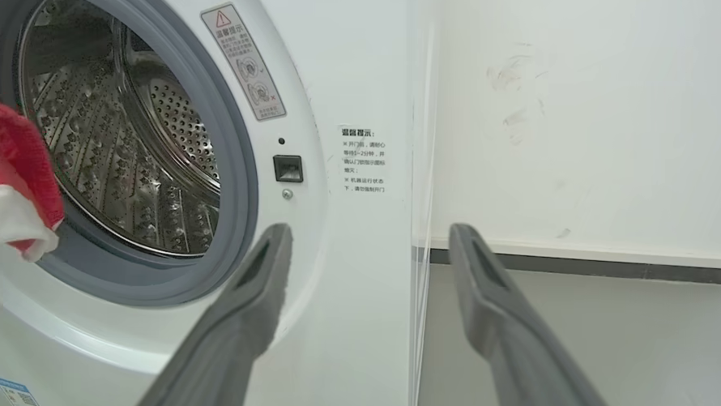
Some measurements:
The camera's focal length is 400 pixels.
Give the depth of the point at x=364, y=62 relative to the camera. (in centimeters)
about 25.3 cm
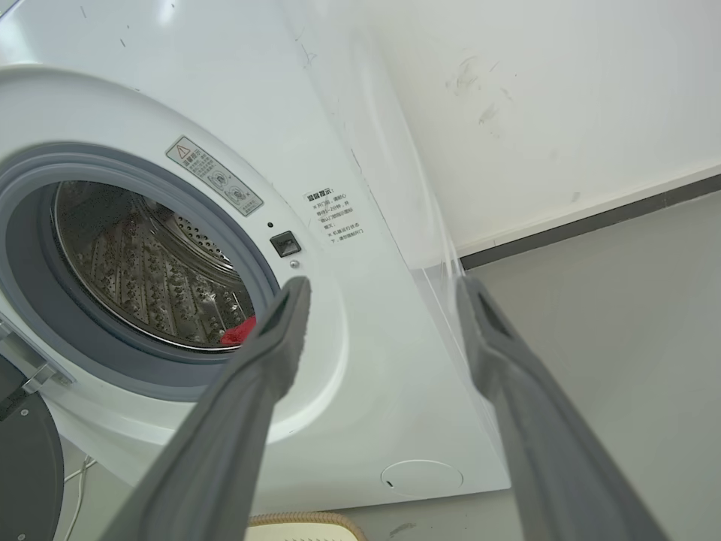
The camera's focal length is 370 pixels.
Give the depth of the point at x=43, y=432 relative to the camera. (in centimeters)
about 48.3 cm
